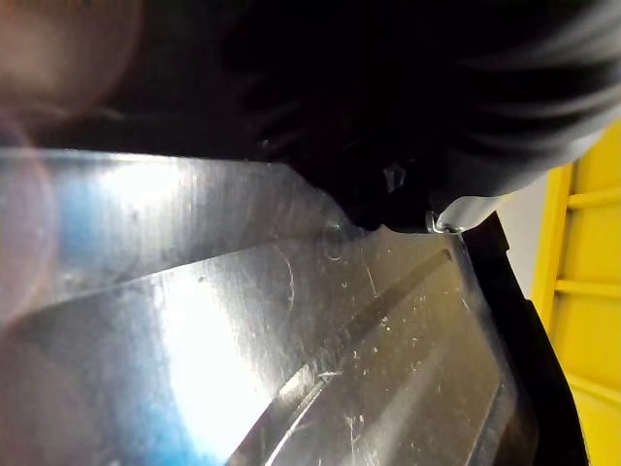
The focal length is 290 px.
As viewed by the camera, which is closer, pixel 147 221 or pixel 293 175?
pixel 147 221

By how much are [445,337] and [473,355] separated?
2.4 centimetres

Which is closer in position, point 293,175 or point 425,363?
point 293,175

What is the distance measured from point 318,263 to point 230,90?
0.162 feet

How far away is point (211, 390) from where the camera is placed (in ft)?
0.20

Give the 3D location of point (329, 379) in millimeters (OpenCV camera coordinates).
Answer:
(3, 37, 79)

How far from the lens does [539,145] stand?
0.06 metres

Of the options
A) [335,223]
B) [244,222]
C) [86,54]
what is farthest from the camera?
[335,223]

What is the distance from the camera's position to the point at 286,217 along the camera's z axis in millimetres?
81

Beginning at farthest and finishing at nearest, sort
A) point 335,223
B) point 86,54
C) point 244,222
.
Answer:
point 335,223, point 244,222, point 86,54

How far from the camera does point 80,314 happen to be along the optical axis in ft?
0.16

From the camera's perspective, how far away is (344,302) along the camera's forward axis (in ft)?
0.30

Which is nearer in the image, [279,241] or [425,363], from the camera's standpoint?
[279,241]

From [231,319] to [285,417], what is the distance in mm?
26

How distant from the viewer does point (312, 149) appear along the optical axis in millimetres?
80

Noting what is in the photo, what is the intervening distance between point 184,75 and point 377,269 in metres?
0.08

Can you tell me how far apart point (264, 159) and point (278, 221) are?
0.02 m

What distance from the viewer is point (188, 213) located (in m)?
0.06

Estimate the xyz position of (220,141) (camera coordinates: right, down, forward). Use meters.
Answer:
(-0.023, -0.023, 0.068)

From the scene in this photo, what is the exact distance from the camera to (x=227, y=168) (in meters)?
0.07

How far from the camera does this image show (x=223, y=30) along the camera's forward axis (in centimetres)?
5.8

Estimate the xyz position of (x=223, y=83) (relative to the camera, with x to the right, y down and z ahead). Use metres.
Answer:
(-0.020, -0.034, 0.064)

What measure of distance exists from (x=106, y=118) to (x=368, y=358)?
8.9cm
